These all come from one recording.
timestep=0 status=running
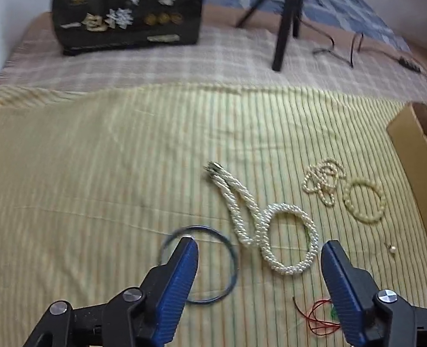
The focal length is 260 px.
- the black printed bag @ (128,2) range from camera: 308 mm.
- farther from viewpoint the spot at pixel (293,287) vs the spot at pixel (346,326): The spot at pixel (293,287).
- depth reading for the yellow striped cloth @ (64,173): 243 mm.
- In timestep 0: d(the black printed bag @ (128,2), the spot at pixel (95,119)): 183 mm.
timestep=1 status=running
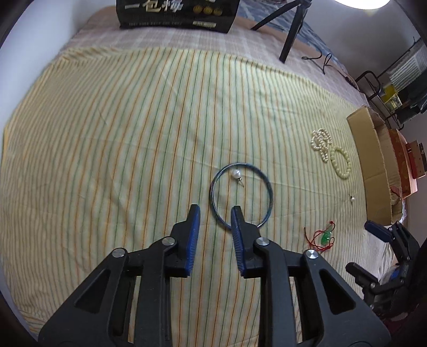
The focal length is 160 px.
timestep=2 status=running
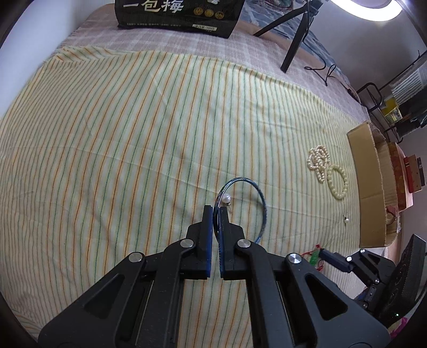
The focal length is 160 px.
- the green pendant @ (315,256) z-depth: 163 mm.
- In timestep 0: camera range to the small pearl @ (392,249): 233 mm.
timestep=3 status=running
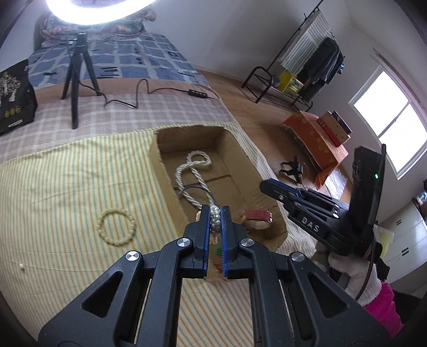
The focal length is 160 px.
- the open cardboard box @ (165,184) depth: 229 mm.
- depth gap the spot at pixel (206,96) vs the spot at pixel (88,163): 308 mm.
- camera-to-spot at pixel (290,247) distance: 317 mm.
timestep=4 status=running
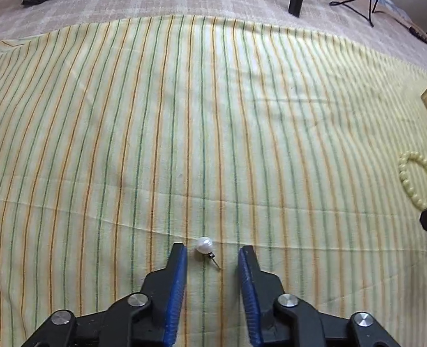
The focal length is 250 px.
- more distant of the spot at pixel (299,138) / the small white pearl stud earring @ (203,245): The spot at pixel (299,138).
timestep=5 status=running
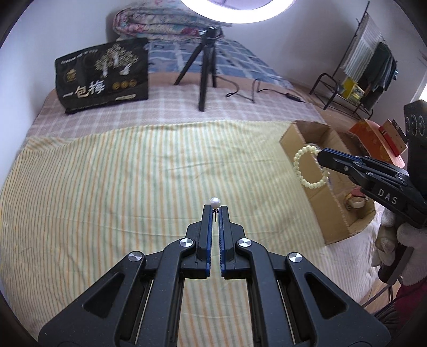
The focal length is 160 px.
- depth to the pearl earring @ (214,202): 123 mm.
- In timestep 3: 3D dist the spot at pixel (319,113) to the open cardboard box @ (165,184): 3174 mm.
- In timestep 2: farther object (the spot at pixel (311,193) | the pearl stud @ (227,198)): The spot at pixel (311,193).
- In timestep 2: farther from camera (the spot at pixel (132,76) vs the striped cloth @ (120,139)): The spot at pixel (132,76).
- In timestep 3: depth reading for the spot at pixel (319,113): 2448 mm.
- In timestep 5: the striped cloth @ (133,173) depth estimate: 230 mm.
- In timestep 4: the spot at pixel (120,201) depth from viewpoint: 128 mm.
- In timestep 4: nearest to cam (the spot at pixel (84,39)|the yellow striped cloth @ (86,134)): The yellow striped cloth @ (86,134).
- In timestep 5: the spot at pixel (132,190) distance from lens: 214 mm.
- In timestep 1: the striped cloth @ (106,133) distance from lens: 139 mm.
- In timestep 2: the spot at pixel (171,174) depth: 144 mm.
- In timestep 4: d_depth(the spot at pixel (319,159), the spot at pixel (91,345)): 106 mm.
